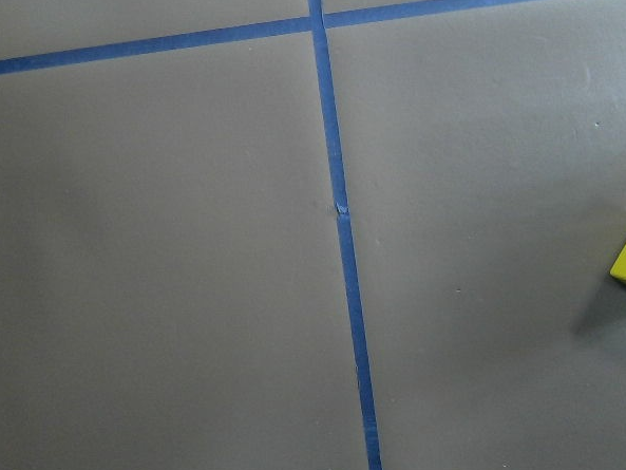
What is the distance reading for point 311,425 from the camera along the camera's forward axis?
14.40 inches

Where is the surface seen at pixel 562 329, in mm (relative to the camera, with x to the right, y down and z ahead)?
(183, 69, 359)

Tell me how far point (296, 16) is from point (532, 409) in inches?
13.11

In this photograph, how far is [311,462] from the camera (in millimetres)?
368

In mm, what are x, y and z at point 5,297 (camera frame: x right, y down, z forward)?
(-224, 45, 359)

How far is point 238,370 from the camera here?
1.189 feet

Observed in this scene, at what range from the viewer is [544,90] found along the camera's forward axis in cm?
34.5

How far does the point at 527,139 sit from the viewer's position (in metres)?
0.348

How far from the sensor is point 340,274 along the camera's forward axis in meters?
0.356

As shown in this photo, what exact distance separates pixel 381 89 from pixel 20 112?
256 mm

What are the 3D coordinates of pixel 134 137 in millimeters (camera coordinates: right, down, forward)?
(-126, -69, 349)

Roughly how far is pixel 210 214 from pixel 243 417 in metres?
0.152

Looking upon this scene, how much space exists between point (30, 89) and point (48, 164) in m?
0.054

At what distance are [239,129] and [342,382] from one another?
199 millimetres

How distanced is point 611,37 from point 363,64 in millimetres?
176

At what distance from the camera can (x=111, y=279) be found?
35.7 centimetres

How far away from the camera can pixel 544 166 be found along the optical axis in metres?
0.349

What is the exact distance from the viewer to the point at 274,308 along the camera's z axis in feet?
1.177
